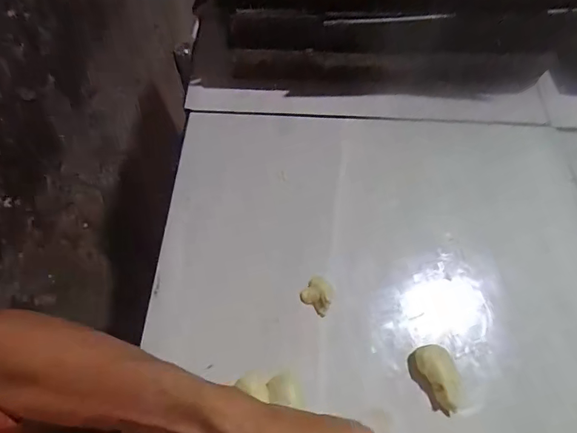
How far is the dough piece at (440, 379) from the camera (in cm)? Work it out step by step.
Endpoints: (420, 346), (456, 411)
Actual size ≈ 7.1 cm
Apparent size = sqrt((456 - 420)^2 + (411 - 346)^2) = 74 px
Focal length ≈ 400 px
Distance = focal length * actual size / apparent size = 400 * 7.1 / 74 = 38.4 cm
